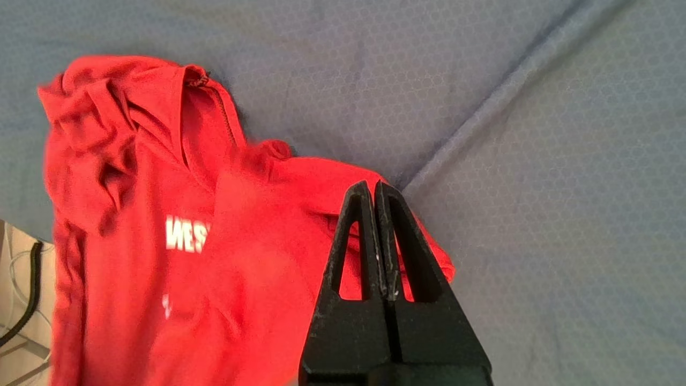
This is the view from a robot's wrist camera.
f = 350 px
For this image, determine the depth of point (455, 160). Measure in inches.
approx. 10.2 inches
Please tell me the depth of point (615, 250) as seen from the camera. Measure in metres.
approx. 0.242 metres
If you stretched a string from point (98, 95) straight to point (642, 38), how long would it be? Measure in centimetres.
approx. 39.1 centimetres
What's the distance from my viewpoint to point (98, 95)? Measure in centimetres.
approx. 27.3 centimetres
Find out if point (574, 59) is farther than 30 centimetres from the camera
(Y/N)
N
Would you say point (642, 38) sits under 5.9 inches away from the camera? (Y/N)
N
